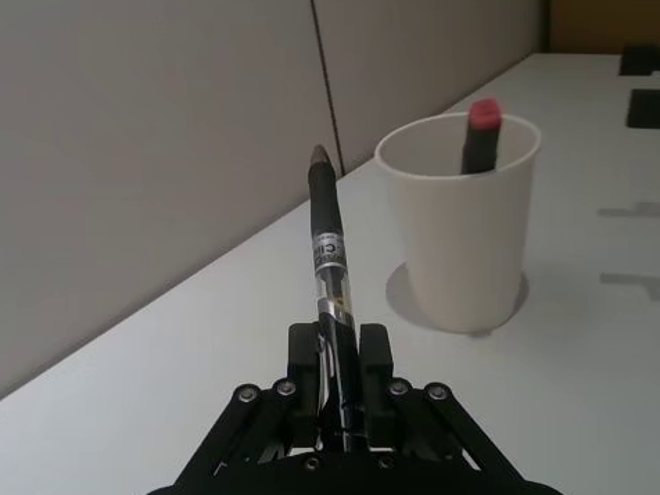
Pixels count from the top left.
So how far is the spot at column 204, row 488 from the pen at column 330, row 264 in centimeters? -> Around 8.8 centimeters
Give me the difference in range between the cup at column 466, row 237 and the pen at column 330, row 264, the first being farther. I need it in centimeters. -> Around 9.5 centimeters
What is the depth value of the spot at column 39, row 341 in centimeters? -> Around 36.9 centimeters
